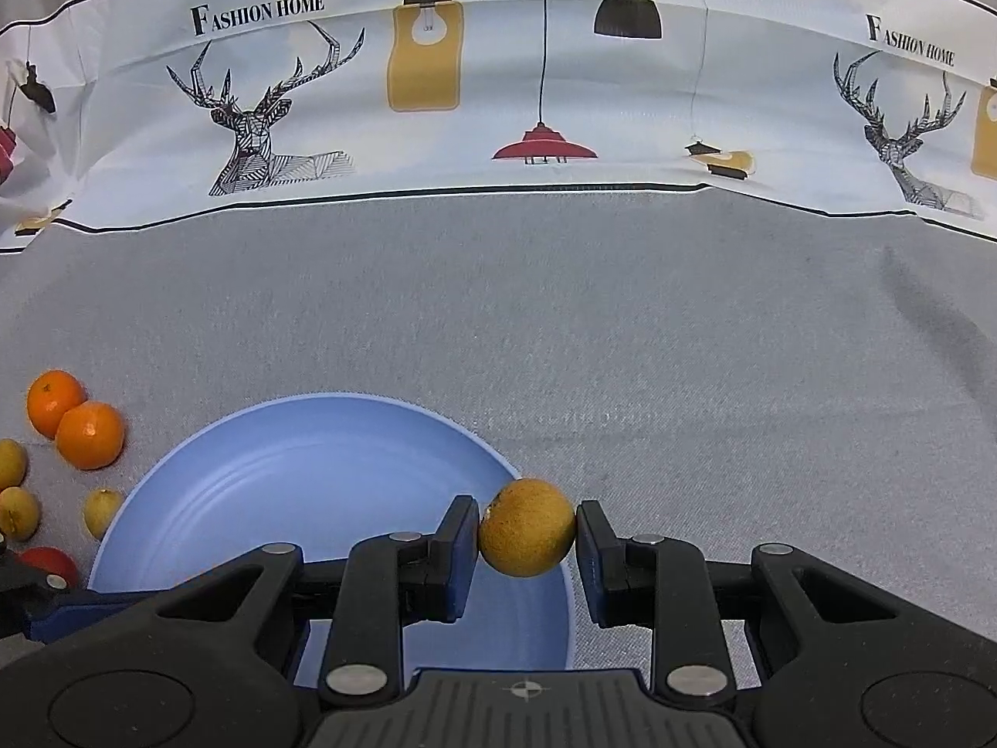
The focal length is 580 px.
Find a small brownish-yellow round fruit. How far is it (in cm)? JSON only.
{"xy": [527, 529], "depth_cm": 14.0}
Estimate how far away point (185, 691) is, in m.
0.047
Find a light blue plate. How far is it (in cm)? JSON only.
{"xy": [330, 470], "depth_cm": 25.0}
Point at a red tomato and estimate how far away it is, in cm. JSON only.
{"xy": [46, 561], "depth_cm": 18.8}
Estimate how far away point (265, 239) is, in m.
0.366
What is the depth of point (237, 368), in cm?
29.6
